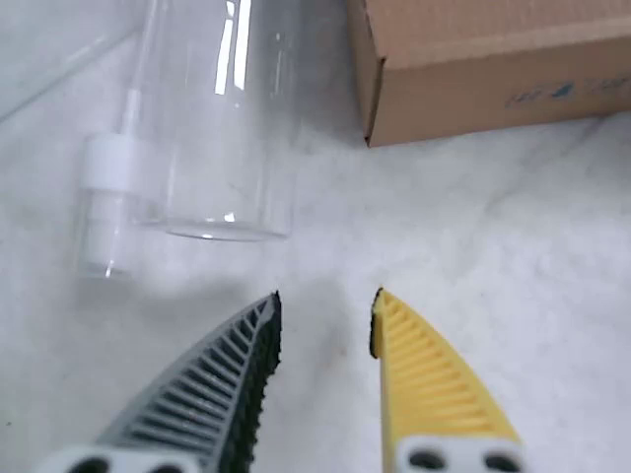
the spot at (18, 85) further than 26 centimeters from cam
No.

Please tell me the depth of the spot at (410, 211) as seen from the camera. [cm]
18.2

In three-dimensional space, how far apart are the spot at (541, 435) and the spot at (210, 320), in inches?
5.3

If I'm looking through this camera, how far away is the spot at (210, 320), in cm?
18.2

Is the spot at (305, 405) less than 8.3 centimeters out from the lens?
No.

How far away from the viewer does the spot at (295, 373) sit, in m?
0.177

